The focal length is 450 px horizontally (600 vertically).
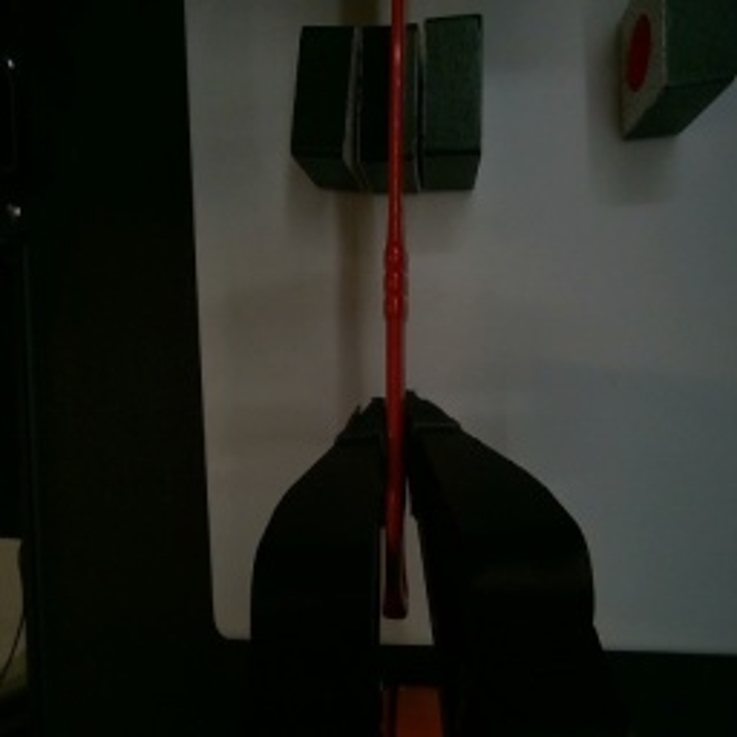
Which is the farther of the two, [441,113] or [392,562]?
[441,113]

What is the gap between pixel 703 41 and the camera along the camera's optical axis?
0.444 ft

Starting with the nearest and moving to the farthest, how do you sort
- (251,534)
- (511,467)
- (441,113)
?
(511,467) < (441,113) < (251,534)

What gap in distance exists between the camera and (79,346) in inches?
8.54

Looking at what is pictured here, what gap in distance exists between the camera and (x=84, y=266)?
0.705 ft

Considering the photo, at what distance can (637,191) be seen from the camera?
0.174 meters

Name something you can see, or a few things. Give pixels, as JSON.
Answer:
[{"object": "blocks", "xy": [390, 102]}]

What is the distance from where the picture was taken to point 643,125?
0.531 feet

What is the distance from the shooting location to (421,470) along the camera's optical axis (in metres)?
0.104

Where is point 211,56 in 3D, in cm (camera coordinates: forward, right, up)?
(20.1, -7.2, 10.5)

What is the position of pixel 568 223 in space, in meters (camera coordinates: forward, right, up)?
(0.179, 0.079, 0.044)

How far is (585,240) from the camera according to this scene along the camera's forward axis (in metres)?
0.178

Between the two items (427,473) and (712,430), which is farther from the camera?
(712,430)

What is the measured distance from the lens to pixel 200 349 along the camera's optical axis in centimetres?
20.7

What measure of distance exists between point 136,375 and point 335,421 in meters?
0.098

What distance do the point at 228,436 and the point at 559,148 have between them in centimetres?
16.9

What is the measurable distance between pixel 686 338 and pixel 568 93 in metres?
0.086

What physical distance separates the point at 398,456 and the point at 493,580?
0.154 ft
